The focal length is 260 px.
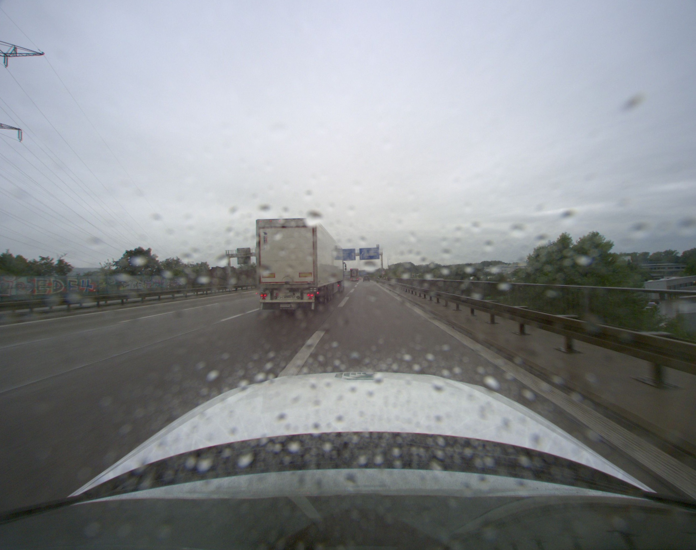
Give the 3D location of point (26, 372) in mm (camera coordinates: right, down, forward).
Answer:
(-5668, 1692, 4521)

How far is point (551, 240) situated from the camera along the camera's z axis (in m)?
30.4

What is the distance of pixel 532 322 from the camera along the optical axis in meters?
4.89

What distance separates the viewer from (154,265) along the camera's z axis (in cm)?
4706

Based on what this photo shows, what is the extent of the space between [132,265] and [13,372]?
5204cm

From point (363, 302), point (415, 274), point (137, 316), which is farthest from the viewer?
point (415, 274)

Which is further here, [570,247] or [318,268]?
[570,247]

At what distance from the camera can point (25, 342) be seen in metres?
6.76

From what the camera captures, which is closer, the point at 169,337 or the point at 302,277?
the point at 169,337

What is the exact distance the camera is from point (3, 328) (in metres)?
9.01

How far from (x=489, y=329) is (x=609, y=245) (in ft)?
104

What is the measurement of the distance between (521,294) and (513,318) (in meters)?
2.34

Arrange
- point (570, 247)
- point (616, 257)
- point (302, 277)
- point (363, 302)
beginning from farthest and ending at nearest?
point (570, 247) > point (616, 257) > point (363, 302) > point (302, 277)

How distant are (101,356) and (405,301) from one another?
41.5 ft

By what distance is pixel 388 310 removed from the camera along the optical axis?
11.1 metres

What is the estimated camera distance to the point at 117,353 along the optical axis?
18.1ft

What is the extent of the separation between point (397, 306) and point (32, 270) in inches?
1851

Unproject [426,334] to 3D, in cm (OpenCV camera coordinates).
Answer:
(187, 153, 664)

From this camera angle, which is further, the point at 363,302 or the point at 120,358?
the point at 363,302

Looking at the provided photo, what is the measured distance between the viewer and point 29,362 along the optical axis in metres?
5.00

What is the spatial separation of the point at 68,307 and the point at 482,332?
1761 centimetres

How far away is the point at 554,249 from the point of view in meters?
30.1

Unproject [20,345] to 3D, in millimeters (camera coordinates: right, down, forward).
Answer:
(-8259, 1763, 6479)
